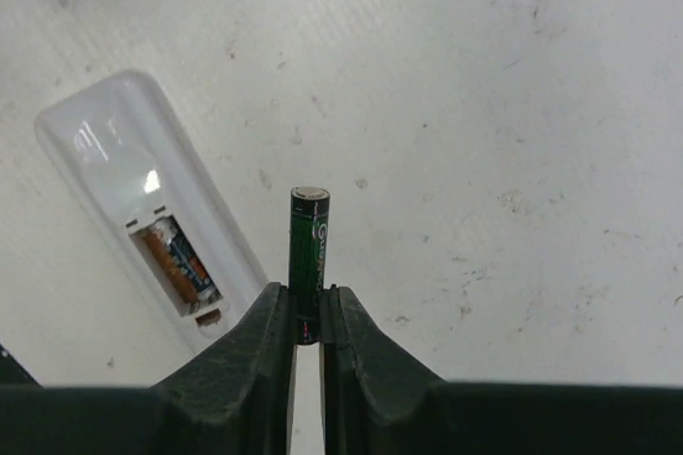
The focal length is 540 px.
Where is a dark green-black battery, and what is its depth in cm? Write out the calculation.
Position in the image: (308, 224)
Endpoints: (305, 344), (310, 187)
Apparent span = sqrt((310 - 305)^2 + (344 - 187)^2) = 157 px
Actual span ≈ 4.1 cm
Depth = focal length * actual span / apparent span = 540 * 4.1 / 157 = 14.1 cm
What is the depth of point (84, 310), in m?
0.262
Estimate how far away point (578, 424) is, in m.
0.032
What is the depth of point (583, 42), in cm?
23.9
